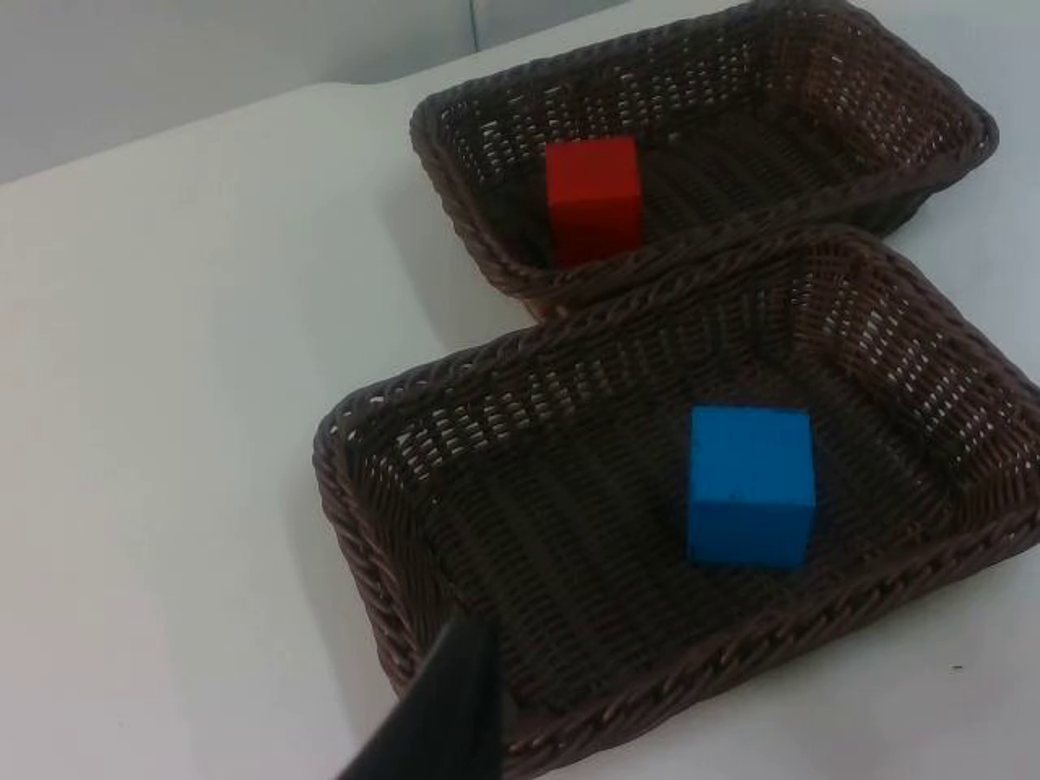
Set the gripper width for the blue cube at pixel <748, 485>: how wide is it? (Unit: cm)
5.0
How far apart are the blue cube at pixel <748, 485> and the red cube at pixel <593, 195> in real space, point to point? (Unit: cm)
19.4
